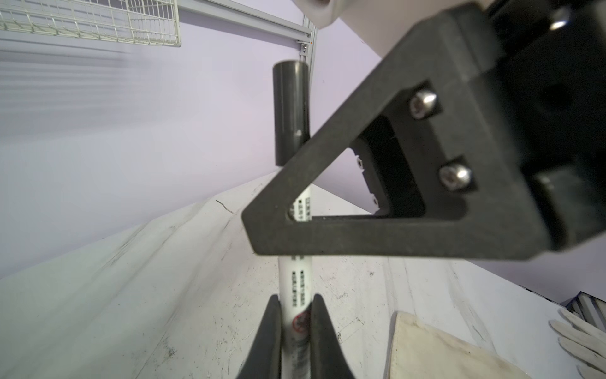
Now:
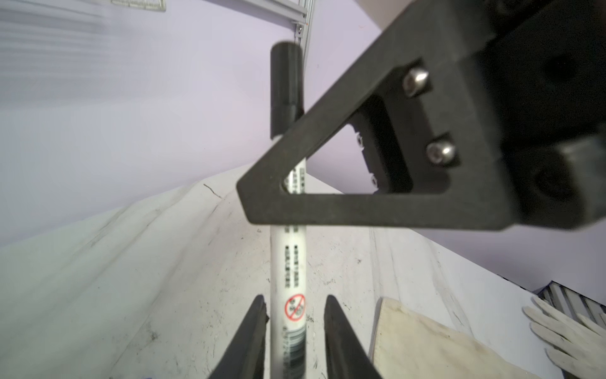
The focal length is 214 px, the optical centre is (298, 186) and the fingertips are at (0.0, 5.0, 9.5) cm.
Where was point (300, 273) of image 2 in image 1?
[306, 293]
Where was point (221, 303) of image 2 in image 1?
[234, 319]
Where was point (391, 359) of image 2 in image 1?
[408, 376]
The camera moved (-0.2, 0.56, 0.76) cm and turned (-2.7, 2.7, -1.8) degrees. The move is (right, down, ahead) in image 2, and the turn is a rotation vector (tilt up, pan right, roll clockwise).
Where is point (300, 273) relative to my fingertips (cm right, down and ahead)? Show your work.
In image 1: (306, 293)
Lens distortion: small
Without the rotation = (306, 293) rotated by (2.7, -2.7, 1.8) degrees = (293, 281)
Shift in y = 281 - 273 = 8 px, too small to triangulate
Depth ~ 7.8 cm
Right of the camera ~ 0.1 cm
Down from the camera ~ 3.0 cm
From the fingertips = (right, down, depth) - fingertips = (0.1, 3.0, 7.8) - (0.0, 5.0, 9.5) = (0.1, -2.0, -1.7) cm
Would closing now pinch that exact spot? no
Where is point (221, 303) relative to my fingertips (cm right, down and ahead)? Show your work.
In image 1: (234, 319)
Lens distortion: small
Without the rotation = (234, 319) rotated by (2.7, -2.7, 1.8) degrees = (221, 305)
Shift in y = 305 - 303 = 2 px, too small to triangulate
Depth ~ 29.8 cm
Right of the camera ~ -10.7 cm
Down from the camera ~ 15.3 cm
From the fingertips = (right, down, depth) - fingertips = (-10.7, 15.3, 29.8) - (0.0, 5.0, 9.5) = (-10.7, 10.3, 20.3) cm
Would closing now pinch that exact spot? no
